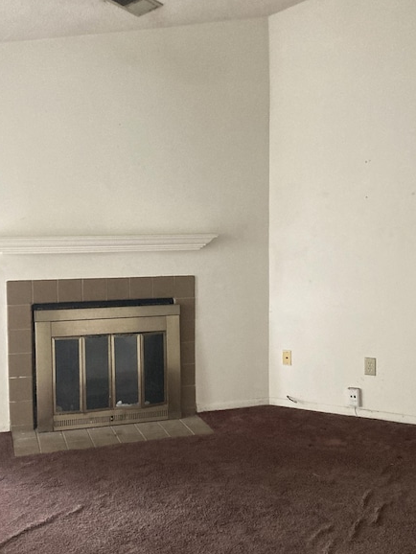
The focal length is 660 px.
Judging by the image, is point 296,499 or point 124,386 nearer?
point 296,499

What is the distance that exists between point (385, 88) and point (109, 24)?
1632 millimetres

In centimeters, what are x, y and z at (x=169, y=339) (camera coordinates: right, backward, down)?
(-24, -411, 39)

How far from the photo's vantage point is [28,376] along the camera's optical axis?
388cm

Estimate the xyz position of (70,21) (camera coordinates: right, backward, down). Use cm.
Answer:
(-76, -359, -141)

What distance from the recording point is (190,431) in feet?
12.7

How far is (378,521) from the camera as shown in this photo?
106 inches

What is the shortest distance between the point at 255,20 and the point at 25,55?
145cm

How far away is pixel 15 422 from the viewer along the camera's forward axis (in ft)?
12.7

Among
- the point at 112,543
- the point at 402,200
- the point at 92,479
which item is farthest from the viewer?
the point at 402,200

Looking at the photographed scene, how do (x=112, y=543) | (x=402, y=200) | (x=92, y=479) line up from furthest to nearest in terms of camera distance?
(x=402, y=200) > (x=92, y=479) > (x=112, y=543)

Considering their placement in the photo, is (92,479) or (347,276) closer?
(92,479)

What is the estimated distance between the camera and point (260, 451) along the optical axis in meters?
3.50

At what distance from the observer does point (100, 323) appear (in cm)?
396

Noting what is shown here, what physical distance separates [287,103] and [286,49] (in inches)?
13.3

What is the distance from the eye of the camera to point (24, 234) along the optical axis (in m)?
3.87

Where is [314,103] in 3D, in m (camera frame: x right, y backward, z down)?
(0.66, -4.06, -1.07)

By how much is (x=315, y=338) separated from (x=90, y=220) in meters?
1.58

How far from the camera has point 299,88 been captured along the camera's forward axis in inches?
162

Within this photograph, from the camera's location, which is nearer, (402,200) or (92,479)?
(92,479)

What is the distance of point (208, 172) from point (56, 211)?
3.21 feet

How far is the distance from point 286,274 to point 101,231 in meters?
1.21

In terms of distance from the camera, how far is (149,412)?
406 cm
